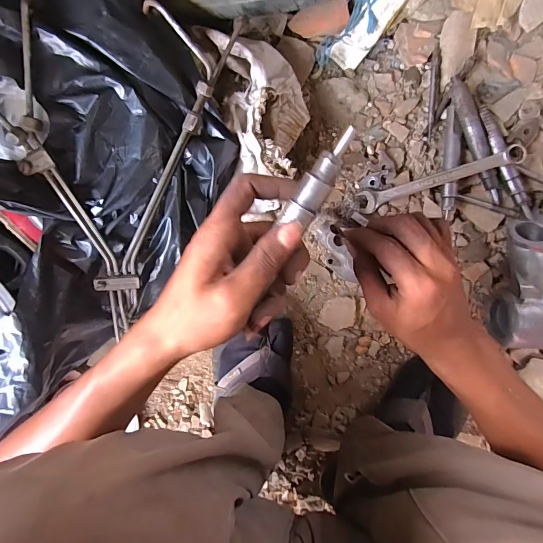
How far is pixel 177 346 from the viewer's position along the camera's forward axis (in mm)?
227

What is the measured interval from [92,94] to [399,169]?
386 mm

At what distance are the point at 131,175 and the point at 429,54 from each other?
411 mm

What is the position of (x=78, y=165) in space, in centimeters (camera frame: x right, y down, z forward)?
(-19.8, -11.0, 35.9)

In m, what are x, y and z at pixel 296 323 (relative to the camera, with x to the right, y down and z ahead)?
(0.037, 0.076, 0.536)

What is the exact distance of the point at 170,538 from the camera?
200mm

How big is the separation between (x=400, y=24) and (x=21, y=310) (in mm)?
572

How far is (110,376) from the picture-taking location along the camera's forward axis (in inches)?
9.47

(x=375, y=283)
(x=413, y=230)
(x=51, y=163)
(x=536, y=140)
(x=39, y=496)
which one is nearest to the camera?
(x=39, y=496)

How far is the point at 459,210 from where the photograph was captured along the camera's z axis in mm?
491

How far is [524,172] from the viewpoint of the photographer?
0.463 m

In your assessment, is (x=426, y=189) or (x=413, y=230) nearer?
(x=413, y=230)

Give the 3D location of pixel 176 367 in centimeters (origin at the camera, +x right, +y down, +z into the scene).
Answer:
(-14.5, 14.6, 55.2)

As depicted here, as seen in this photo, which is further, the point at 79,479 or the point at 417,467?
the point at 417,467

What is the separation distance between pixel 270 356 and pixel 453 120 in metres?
0.391

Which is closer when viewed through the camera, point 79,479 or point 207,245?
point 79,479

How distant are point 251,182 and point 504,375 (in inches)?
10.14

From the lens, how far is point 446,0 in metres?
0.428

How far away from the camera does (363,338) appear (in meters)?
0.528

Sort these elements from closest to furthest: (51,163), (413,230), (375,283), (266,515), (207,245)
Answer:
(207,245) → (413,230) → (375,283) → (51,163) → (266,515)

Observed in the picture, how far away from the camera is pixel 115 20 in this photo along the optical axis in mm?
332

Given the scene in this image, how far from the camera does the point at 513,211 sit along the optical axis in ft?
1.510

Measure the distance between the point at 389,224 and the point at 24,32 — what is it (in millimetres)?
363
